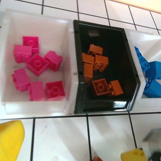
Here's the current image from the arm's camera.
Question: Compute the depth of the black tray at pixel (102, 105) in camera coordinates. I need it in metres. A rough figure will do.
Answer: 0.26 m

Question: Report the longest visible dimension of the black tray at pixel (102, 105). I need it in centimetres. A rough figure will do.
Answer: 18 cm

